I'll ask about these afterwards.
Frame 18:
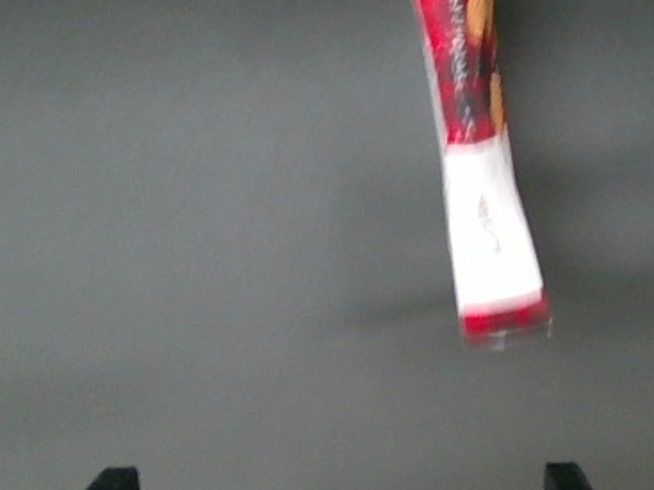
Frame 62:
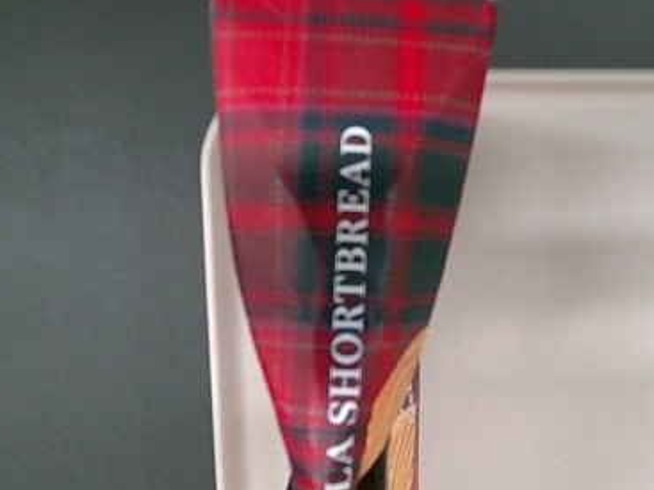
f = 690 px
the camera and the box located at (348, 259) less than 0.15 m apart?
yes
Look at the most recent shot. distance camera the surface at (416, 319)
0.108 m
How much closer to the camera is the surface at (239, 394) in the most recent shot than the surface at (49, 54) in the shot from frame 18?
0.143 m
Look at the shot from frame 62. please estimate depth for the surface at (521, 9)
0.259 m
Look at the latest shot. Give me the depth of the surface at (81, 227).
0.261 m
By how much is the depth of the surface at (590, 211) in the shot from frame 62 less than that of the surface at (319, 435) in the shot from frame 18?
0.175 m
